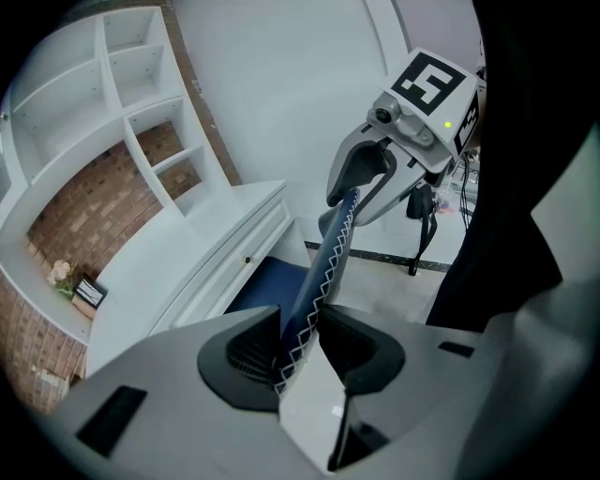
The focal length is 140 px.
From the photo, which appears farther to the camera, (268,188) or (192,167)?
(192,167)

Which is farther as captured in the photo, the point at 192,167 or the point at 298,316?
the point at 192,167

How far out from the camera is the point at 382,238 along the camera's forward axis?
0.831 meters

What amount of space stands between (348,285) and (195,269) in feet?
2.968

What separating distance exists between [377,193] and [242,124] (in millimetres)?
989

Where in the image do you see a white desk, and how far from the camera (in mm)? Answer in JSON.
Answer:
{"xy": [187, 273], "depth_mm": 262}

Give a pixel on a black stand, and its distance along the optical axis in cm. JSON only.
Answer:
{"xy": [423, 234], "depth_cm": 65.3}

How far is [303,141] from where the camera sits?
0.663 m

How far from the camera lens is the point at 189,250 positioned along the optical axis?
325 mm

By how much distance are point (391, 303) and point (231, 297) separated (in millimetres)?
894

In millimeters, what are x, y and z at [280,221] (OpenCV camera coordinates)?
(-64, -60, 528)

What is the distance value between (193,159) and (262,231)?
63.5cm

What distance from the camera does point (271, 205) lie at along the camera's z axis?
46.6cm

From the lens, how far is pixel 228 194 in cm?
58.5

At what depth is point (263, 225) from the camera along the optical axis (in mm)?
448

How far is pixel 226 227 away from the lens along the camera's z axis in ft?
1.173

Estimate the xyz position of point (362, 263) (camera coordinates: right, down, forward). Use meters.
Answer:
(0.483, 0.198, 0.996)

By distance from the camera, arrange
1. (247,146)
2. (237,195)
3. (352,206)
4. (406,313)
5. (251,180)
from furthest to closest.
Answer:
(251,180), (247,146), (406,313), (237,195), (352,206)

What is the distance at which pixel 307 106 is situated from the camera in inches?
20.54
